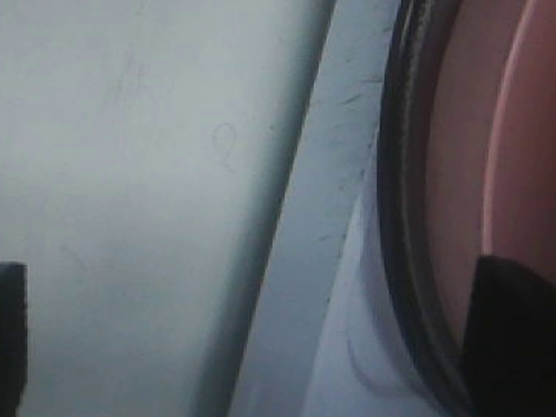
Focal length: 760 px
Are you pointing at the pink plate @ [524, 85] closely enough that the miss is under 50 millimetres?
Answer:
No.
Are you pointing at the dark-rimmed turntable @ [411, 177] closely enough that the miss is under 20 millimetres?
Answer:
No.
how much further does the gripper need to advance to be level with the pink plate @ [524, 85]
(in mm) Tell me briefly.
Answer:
Around 128 millimetres to go.
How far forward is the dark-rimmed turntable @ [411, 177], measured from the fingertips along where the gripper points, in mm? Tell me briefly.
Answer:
85 millimetres along the approach axis.
